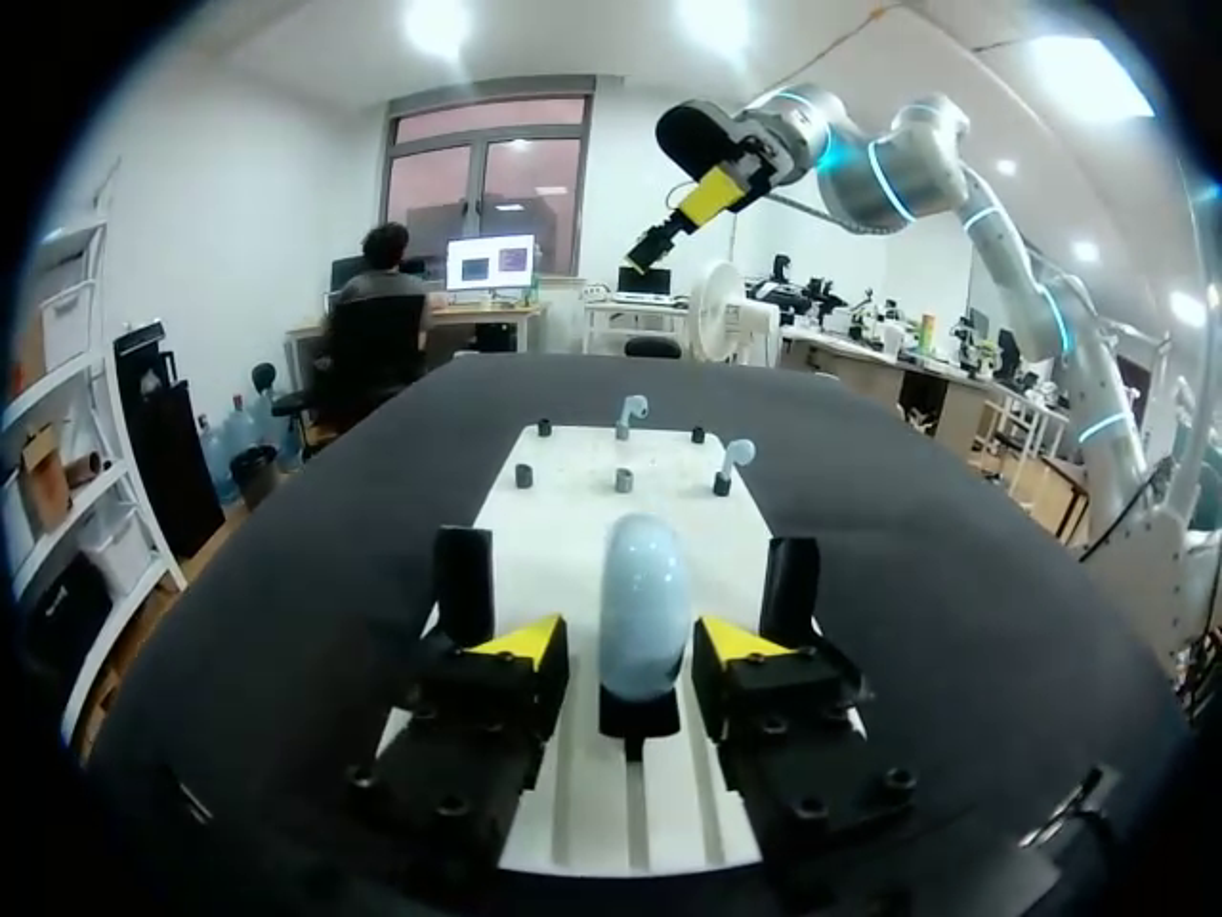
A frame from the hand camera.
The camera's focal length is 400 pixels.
I need the width of the pale blue earbud case located at [642, 581]. Answer: Around 0.023 m
Is the pale blue earbud case located at [642, 581] nearer to the camera than the white board located at [562, 470], or the other way round? Answer: The pale blue earbud case
